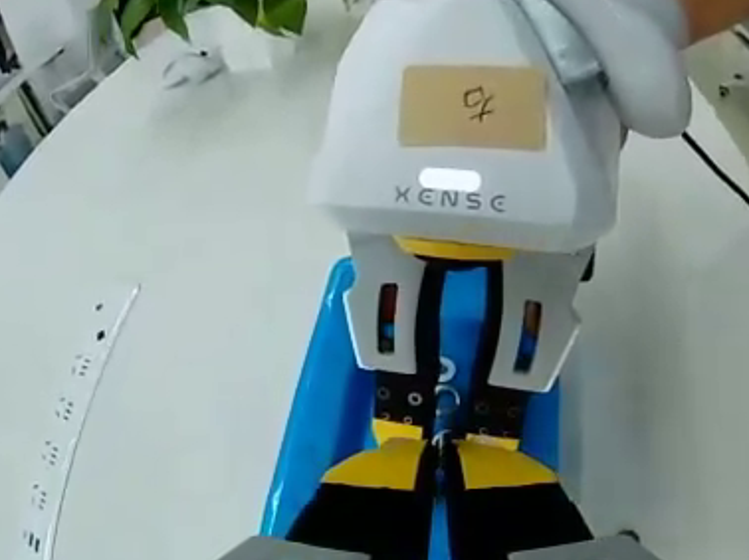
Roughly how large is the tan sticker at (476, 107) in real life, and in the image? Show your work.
Actual size ≈ 2.5 cm
Endpoints: (401, 105), (546, 109)
Size in pixels = √((546 - 401)² + (109 - 105)²) = 145 px
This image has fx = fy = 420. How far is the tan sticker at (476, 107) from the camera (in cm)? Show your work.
Distance from the camera = focal length × actual size / size in pixels = 420 × 2.5 / 145 = 7.2 cm
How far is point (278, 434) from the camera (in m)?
0.218
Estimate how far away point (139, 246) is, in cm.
32.8
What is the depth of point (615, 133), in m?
0.091
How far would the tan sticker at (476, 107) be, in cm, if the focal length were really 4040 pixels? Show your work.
Distance from the camera = focal length × actual size / size in pixels = 4040 × 2.5 / 145 = 69.7 cm
